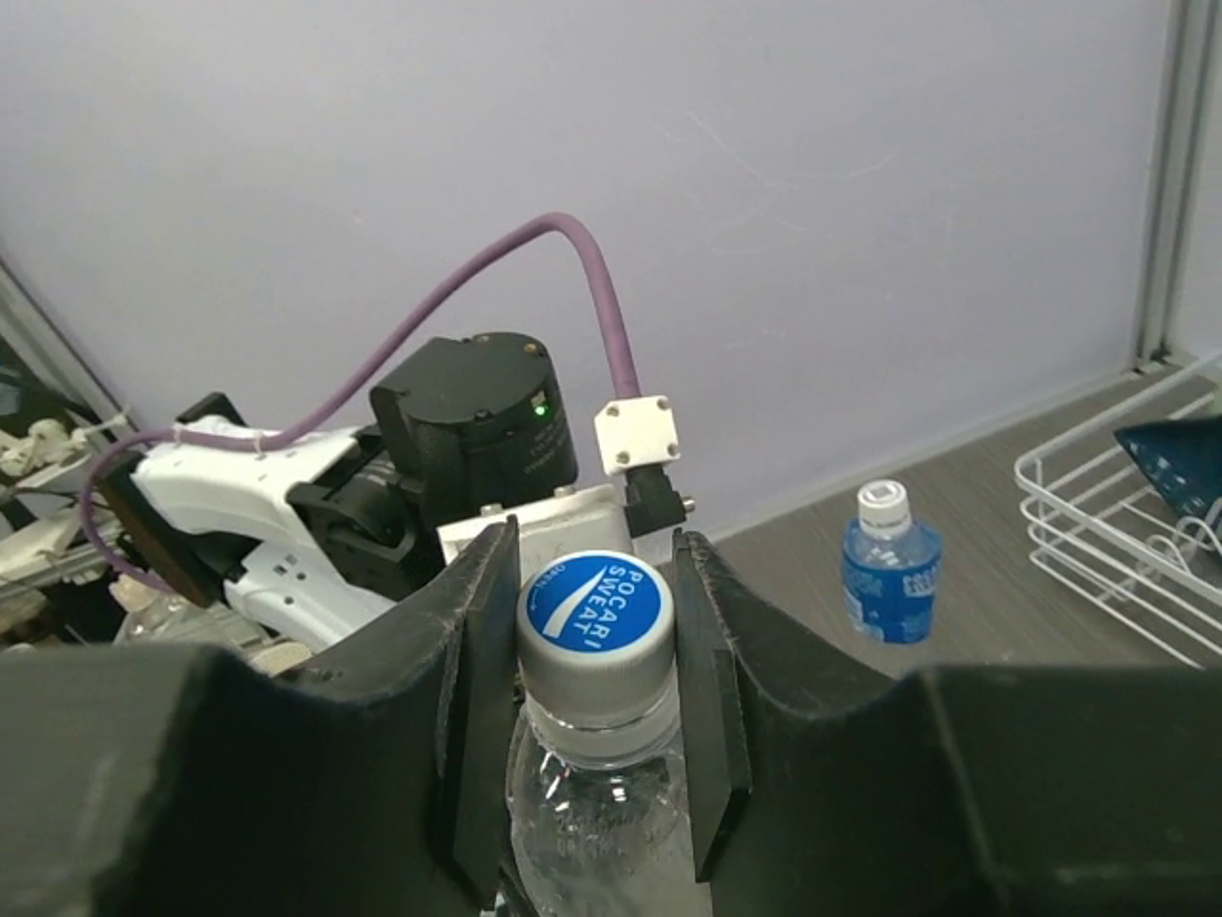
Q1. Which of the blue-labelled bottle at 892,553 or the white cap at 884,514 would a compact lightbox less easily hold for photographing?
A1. The blue-labelled bottle.

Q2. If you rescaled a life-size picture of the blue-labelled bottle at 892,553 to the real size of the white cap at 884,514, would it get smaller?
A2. Yes.

